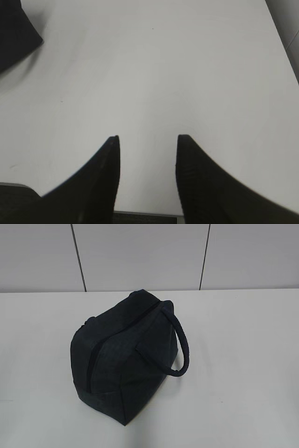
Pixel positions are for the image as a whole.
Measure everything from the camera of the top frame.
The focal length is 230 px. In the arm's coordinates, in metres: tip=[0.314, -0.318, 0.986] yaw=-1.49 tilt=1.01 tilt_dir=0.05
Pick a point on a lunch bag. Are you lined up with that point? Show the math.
Lunch bag: at (16, 32)
Spot straight below the gripper: (138, 213)
Offset right in the image ≈ -0.219 m
Offset up in the image ≈ 0.286 m
Image right, in the arm's axes = (cos(yaw), sin(yaw)) = (cos(-1.49), sin(-1.49)) = (0.081, -0.997)
Image up, in the arm's axes = (-sin(yaw), cos(yaw)) = (0.997, 0.081)
Move = offset right · image right + offset up · image up = -0.219 · (0.081, -0.997) + 0.286 · (0.997, 0.081) = (0.267, 0.242) m
New position = tip + move = (0.314, -0.318) + (0.267, 0.242) = (0.581, -0.076) m
Distance to move = √(0.267² + 0.242²) = 0.360 m
Lined up (within 0.02 m)? 0.360 ≥ 0.02, so no
